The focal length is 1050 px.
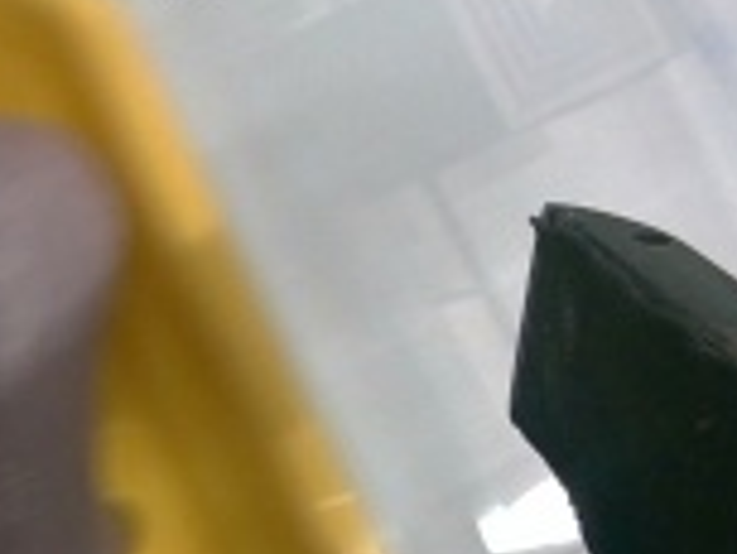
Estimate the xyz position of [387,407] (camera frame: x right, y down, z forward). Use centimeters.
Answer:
(0.2, 2.1, 17.3)

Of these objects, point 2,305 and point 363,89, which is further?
point 363,89

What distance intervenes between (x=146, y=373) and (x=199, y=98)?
0.151 feet

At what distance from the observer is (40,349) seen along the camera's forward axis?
0.107 meters

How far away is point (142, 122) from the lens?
0.430ft

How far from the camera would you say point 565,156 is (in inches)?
7.27

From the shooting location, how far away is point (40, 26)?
0.132m

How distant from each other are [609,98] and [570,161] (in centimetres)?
1.3

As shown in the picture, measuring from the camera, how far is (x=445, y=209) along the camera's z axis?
0.178 meters

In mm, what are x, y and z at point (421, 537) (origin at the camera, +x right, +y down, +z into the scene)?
(8, 41, 172)

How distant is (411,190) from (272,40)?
0.033 metres

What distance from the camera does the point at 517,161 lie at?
182 millimetres

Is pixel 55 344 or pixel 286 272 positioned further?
pixel 286 272

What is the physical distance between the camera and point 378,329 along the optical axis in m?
0.173

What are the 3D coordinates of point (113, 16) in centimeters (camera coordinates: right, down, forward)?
(-3.3, -3.4, 13.1)

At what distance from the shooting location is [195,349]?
136 mm

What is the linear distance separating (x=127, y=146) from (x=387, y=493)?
73 mm

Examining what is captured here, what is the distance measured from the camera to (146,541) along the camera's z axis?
157 millimetres

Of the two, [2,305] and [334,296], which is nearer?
[2,305]
